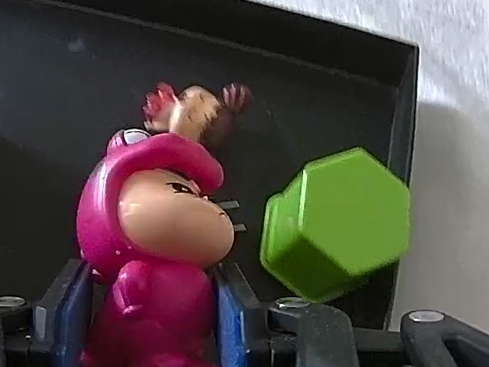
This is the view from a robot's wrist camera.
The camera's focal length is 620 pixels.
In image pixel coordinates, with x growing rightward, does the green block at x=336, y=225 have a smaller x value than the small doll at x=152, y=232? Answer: no
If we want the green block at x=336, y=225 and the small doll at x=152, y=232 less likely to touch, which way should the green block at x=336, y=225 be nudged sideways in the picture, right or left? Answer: right
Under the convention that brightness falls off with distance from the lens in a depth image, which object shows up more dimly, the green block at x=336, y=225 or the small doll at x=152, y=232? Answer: the green block
